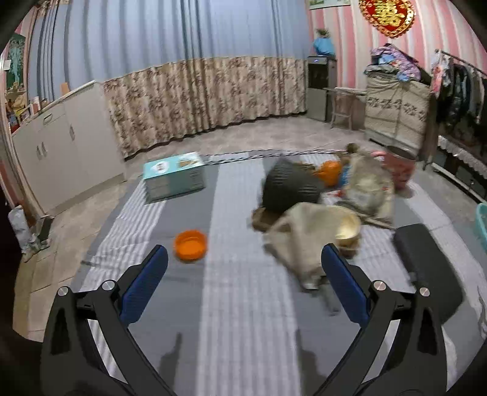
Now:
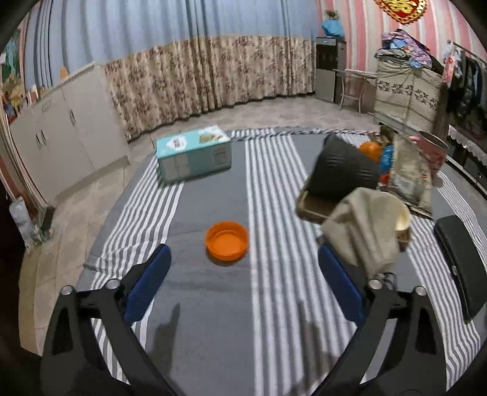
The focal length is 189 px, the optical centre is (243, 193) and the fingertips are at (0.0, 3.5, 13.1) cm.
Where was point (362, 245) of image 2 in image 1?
[298, 250]
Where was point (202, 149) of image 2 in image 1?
[180, 172]
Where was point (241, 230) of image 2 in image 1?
[202, 237]
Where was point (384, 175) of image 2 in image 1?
[341, 190]
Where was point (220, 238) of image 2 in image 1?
[185, 243]
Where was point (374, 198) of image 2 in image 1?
[313, 210]
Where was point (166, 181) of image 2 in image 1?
[152, 198]
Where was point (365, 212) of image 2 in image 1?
[303, 223]
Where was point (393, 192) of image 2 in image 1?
[347, 205]
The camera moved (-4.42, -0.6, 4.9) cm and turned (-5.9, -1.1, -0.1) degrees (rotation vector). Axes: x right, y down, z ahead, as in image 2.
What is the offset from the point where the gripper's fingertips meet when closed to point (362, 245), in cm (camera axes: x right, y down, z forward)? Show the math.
In image 1: (298, 250)
Lens distortion: too large to triangulate
Depth by eye ≈ 13.7 cm
Right of the camera ≈ 10.4 cm
Down from the camera ≈ 4.5 cm
Offset = (right, down, depth) - fingertips = (10.4, 4.5, 13.7) - (0.0, 3.5, 13.1) = (10.4, 1.0, 0.6) cm
Between the fingers? no
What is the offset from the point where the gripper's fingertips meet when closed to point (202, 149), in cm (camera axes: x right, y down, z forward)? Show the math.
In image 1: (180, 172)
Lens distortion: too large to triangulate
Depth by eye ≈ 25.4 cm
Right of the camera ≈ -5.7 cm
Down from the camera ≈ -6.2 cm
Offset = (right, down, depth) - fingertips = (-5.7, -6.2, 25.4) - (0.0, 3.5, 13.1) = (-5.7, -9.7, 12.3) cm
Between the fingers? no
